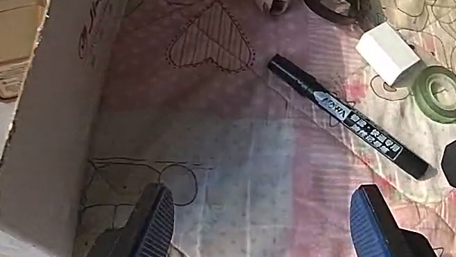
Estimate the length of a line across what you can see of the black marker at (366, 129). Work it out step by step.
True size ≈ 13.6 cm
Edge pixels: (271, 59), (425, 173)
Size in the image = √((425 - 271)² + (173 - 59)²) = 192 px
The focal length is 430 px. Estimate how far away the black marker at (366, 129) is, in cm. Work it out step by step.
Depth = focal length × true size / size in the image = 430 × 13.6 / 192 = 30.5 cm
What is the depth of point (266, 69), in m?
0.310
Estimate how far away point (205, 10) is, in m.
0.330
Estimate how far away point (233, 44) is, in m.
0.317
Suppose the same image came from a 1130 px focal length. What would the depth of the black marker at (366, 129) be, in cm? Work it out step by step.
Depth = focal length × true size / size in the image = 1130 × 13.6 / 192 = 80.0 cm
